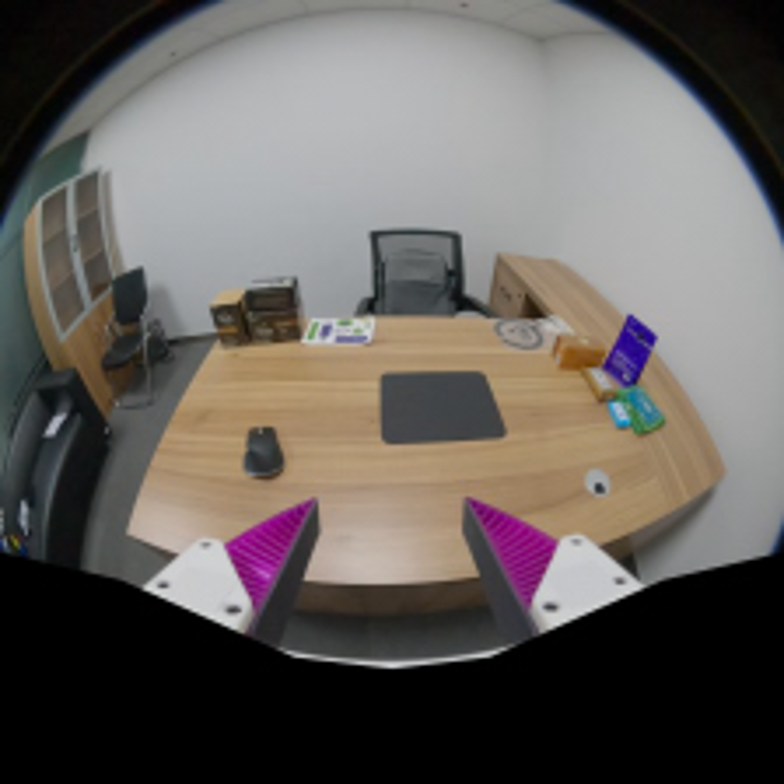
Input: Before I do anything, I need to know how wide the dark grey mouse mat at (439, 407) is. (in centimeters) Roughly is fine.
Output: Around 25 cm.
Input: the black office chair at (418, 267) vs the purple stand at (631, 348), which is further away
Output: The black office chair.
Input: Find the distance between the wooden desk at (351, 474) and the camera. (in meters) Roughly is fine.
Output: Around 0.53 m.
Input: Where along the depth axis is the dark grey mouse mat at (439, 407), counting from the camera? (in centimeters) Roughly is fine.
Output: Around 65 cm.
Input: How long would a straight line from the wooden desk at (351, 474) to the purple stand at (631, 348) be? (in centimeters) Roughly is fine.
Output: Around 82 cm.
